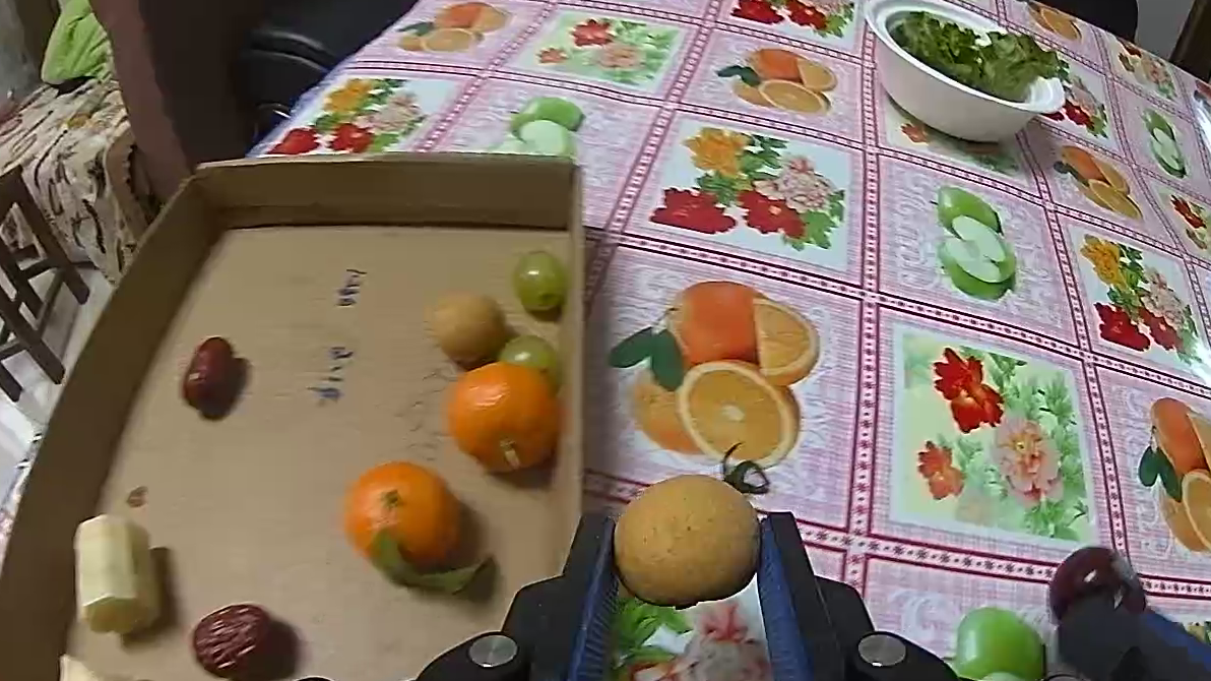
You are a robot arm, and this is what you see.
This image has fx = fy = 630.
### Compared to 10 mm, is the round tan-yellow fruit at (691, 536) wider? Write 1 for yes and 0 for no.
1

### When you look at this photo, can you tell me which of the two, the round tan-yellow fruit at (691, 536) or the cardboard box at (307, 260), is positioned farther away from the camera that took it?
The cardboard box.

